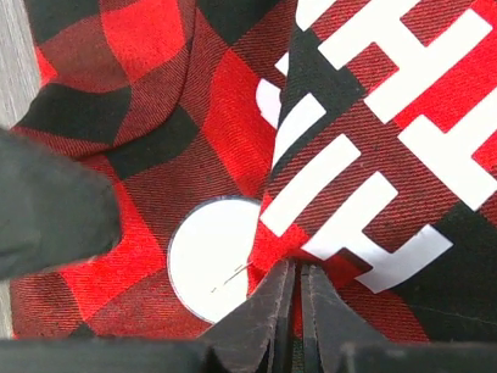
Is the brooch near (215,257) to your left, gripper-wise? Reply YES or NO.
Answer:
YES.
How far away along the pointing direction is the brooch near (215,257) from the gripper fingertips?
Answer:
0.8 centimeters.
